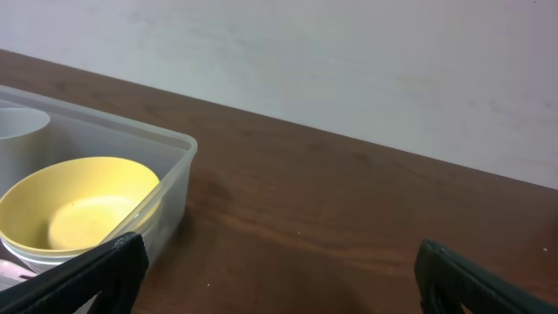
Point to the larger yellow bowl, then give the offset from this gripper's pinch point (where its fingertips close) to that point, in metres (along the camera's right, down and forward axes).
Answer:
(83, 205), offset (-0.181, 0.011, 0.168)

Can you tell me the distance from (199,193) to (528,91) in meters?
0.590

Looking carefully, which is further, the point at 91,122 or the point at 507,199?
the point at 507,199

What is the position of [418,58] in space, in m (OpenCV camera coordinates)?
(0.254, -0.174, 0.505)

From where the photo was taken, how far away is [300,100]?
578 millimetres

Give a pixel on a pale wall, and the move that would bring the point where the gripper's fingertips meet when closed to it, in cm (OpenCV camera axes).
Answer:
(349, 61), offset (13.6, -21.1, 43.2)

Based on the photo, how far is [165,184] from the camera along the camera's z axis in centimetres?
23.2

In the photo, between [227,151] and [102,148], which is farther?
[227,151]

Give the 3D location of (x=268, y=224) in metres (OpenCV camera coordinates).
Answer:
(-0.010, 0.083, 0.344)

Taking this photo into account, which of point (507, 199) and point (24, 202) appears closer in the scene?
point (24, 202)

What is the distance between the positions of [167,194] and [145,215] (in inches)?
1.09

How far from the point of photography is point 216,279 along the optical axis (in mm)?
269

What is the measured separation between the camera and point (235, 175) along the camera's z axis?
415 mm

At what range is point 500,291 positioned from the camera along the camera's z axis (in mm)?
63

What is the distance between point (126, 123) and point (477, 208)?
0.528 m

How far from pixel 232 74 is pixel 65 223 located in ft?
1.361

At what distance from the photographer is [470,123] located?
0.540 meters

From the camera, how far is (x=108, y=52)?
615mm

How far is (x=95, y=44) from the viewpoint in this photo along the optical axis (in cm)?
61.2
